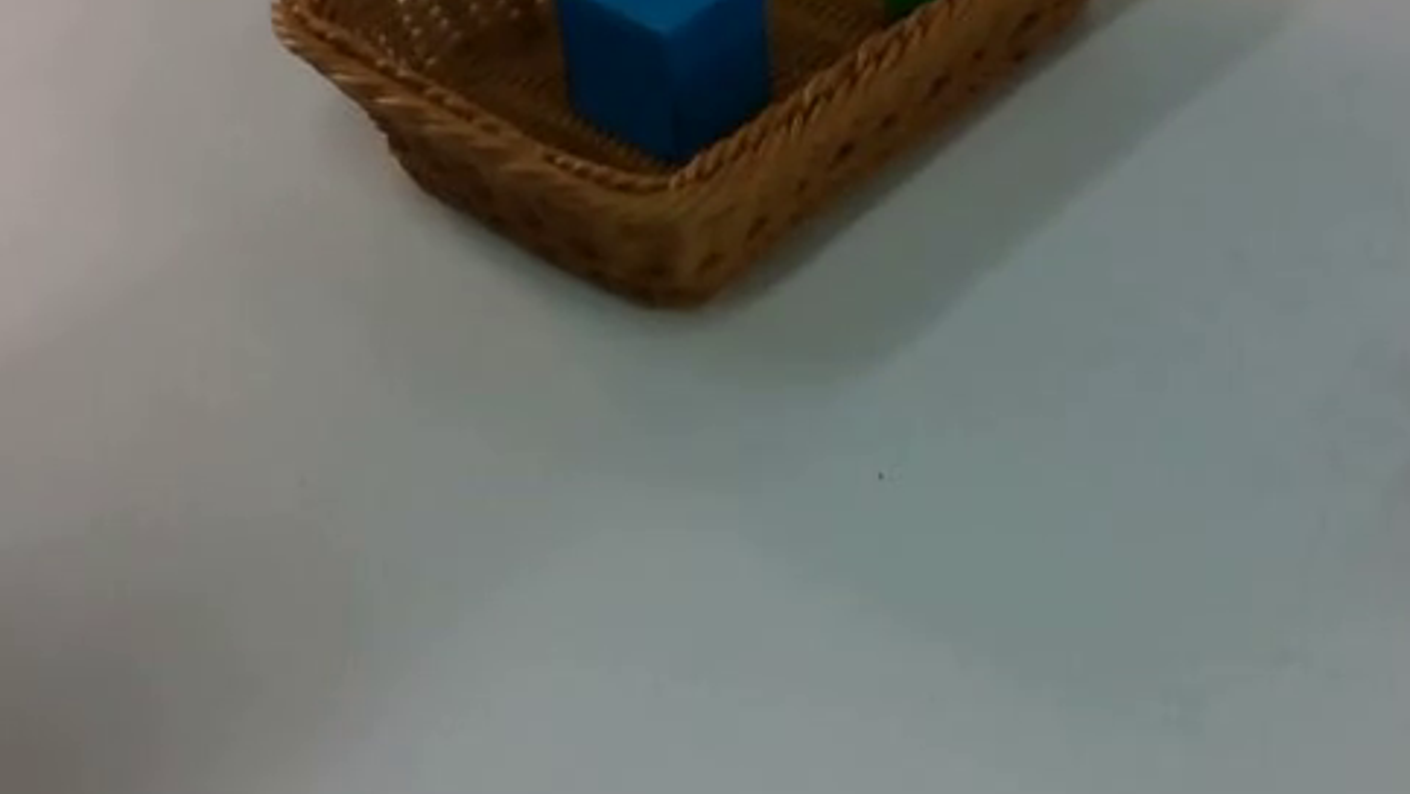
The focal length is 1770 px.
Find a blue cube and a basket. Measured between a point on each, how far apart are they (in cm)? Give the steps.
Blue cube: at (667, 13), depth: about 56.6 cm
Basket: at (427, 13), depth: about 62.3 cm
Difference in the image plane: about 9.0 cm
Depth difference = 62.3 - 56.6 = 5.7 cm
Straight-line distance = sqrt(difference in the image plane^2 + depth difference^2) = sqrt(9.0^2 + 5.7^2) = 10.7 cm
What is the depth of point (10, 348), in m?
0.567
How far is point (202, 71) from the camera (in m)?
0.665
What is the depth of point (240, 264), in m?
0.593
